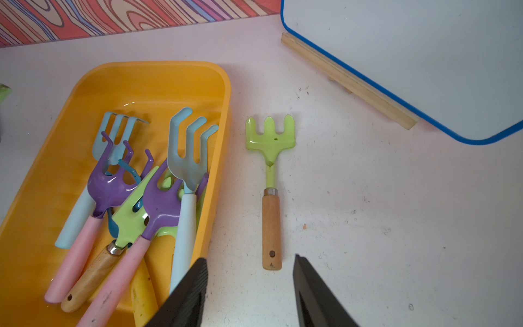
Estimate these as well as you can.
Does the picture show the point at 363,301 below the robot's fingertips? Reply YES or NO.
YES
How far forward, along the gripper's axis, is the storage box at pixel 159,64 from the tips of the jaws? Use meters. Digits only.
0.238
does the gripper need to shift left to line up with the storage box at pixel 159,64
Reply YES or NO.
YES
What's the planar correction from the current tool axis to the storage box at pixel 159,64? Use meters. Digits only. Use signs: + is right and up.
-0.141, 0.089
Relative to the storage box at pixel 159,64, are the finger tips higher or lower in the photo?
lower
